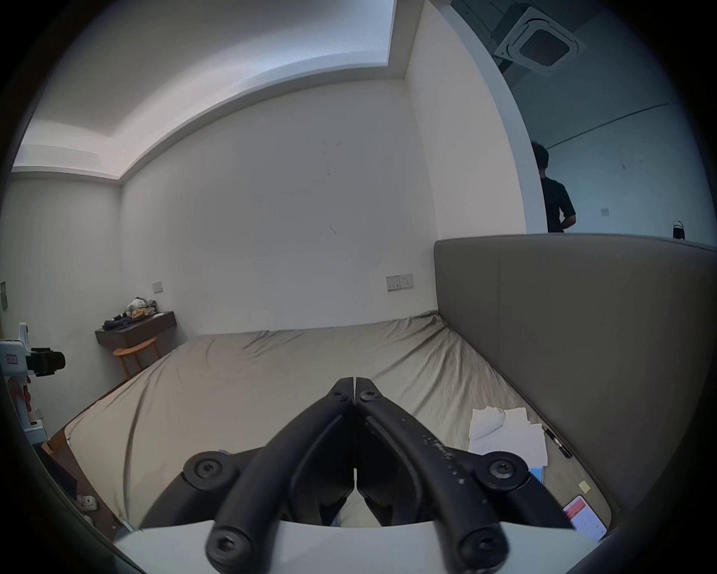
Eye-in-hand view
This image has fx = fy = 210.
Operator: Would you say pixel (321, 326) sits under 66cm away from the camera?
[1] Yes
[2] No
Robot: [2] No
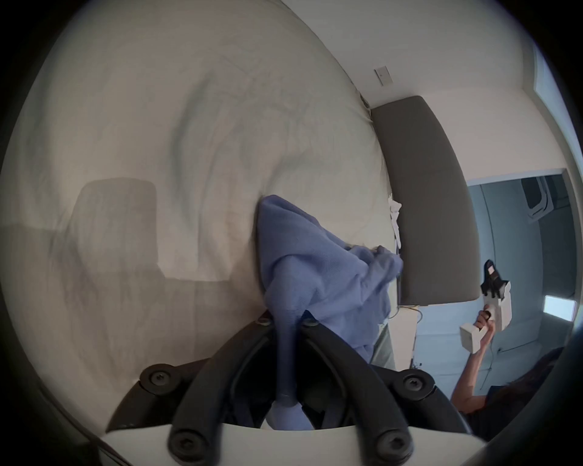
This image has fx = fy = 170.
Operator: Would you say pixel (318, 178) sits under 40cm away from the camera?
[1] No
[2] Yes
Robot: [2] Yes
